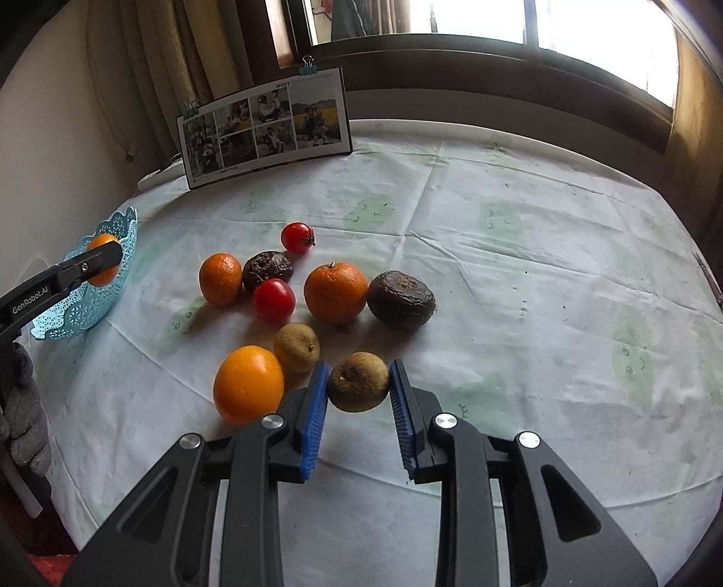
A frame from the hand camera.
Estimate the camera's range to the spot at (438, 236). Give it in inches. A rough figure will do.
9 inches

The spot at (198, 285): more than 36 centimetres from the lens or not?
no

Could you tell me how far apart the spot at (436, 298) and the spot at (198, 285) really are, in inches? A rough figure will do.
8 inches

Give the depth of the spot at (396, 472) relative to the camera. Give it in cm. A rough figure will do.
11 centimetres

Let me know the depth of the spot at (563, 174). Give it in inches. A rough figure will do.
11 inches

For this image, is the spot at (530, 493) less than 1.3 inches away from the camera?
no

